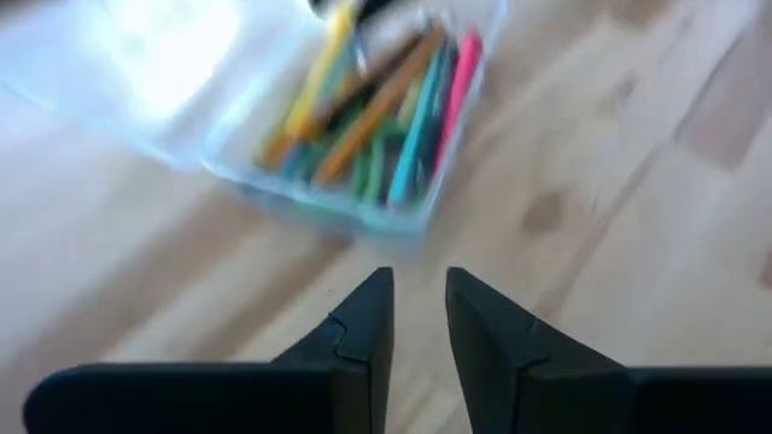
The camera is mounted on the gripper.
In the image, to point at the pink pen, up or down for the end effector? Up.
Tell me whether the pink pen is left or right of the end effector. Right.
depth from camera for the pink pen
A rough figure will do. 28cm.
